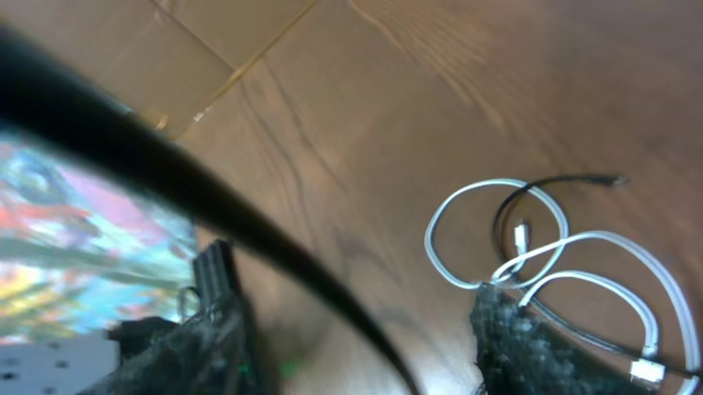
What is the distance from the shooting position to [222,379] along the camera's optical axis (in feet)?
0.274

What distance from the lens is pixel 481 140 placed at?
0.389 meters

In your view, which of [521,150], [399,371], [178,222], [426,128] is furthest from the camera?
[178,222]

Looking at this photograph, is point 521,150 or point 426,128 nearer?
point 521,150

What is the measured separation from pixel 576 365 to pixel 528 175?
12.85 inches

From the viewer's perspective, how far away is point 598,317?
10.84 inches

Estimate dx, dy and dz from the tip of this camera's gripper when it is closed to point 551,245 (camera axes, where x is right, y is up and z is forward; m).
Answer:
(0.179, -0.008, 0.215)

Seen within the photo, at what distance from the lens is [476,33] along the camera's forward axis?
45.3 cm

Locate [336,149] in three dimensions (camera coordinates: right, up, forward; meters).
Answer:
(-0.016, 0.065, 0.503)

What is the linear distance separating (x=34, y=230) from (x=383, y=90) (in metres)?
0.848

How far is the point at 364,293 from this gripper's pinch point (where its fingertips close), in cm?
30.6

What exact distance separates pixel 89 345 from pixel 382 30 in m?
0.533

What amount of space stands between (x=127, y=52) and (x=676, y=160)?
78.6 cm

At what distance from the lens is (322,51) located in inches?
24.31

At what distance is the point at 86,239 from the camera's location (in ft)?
2.863

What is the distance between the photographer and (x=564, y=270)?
300 millimetres

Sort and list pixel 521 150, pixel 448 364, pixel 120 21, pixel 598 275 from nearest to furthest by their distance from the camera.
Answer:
pixel 598 275 < pixel 448 364 < pixel 521 150 < pixel 120 21

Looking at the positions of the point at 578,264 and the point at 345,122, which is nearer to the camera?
the point at 578,264

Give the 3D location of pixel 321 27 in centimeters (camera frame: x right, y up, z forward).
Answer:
(-4.9, 30.8, 65.0)

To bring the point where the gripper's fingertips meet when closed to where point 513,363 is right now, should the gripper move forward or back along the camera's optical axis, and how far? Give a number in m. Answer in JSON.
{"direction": "back", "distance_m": 0.020}

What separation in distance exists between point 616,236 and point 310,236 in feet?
1.058

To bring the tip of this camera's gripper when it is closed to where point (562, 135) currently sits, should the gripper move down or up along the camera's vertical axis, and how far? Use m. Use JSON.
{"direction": "up", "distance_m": 0.094}

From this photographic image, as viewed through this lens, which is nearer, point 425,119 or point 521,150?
point 521,150

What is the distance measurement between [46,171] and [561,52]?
0.921 meters

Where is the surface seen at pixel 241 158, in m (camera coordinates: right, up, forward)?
(-0.187, 0.065, 0.620)

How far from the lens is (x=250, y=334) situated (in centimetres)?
44.9

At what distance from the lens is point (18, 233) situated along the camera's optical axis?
78.6cm
